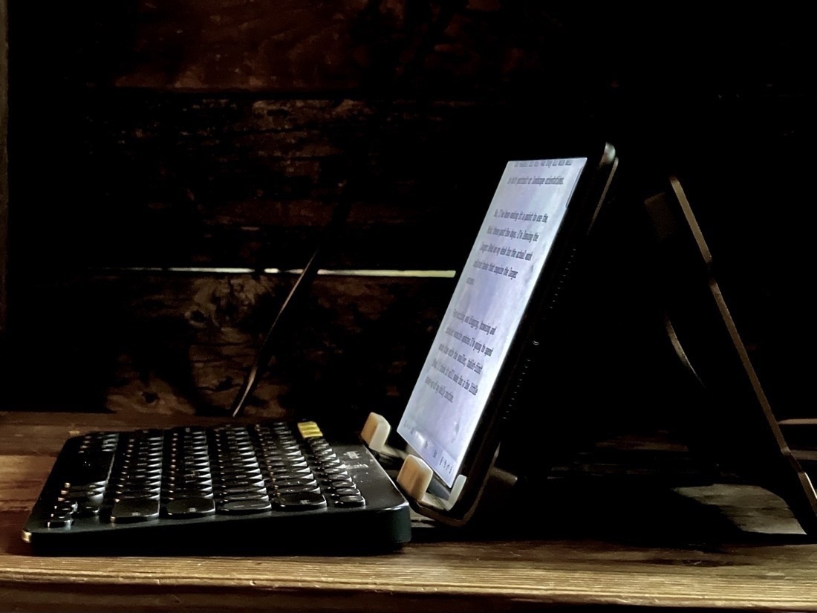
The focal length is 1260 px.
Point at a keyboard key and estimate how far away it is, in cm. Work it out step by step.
Position in the image: (300, 501)
Edges: (272, 501), (325, 501)
Span in pixels = 325 - 272 = 53 px
Actual span ≈ 1.7 cm
Depth = focal length · actual span / span in pixels = 1260 · 1.7 / 53 = 40.4 cm
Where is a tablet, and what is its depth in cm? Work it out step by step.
Position in the image: (498, 326)
Edges: (423, 513), (567, 149)
Span in pixels = √((567 - 423)² + (513 - 149)²) = 391 px
Actual span ≈ 14.1 cm
Depth = focal length · actual span / span in pixels = 1260 · 14.1 / 391 = 45.4 cm
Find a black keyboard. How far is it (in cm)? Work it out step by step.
Position in the image: (215, 493)
Edges: (39, 497), (399, 493)
Span in pixels = √((399 - 39)² + (497 - 493)²) = 360 px
Actual span ≈ 11.8 cm
Depth = focal length · actual span / span in pixels = 1260 · 11.8 / 360 = 41.3 cm
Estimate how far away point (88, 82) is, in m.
0.605
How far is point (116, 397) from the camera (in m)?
0.627
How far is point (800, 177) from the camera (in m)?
0.609
